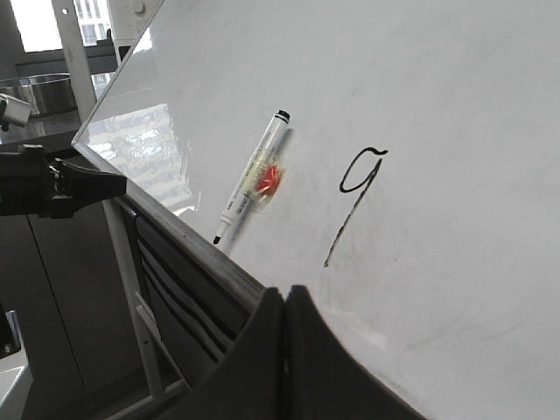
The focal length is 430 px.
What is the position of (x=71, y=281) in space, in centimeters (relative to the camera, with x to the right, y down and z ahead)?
(-53.3, 20.2, 108.5)

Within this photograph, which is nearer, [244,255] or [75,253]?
[244,255]

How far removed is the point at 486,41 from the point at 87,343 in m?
1.19

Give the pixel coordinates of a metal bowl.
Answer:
(35, 92)

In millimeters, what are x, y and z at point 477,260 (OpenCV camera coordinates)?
(111, 34, 247)

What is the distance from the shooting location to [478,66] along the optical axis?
0.31 metres

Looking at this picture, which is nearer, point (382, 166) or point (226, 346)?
point (382, 166)

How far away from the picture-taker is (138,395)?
1.28 metres

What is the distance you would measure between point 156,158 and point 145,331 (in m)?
0.68

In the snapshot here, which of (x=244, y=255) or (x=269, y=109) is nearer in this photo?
(x=244, y=255)

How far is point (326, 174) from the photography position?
0.36 m

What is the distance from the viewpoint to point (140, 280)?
41.20 inches

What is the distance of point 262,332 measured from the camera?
8.7cm

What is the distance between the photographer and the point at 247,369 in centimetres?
7.4

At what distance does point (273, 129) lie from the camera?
1.321 feet

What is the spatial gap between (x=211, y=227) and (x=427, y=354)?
0.841ft

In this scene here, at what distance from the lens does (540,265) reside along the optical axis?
0.741 feet

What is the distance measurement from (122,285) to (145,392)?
369 millimetres
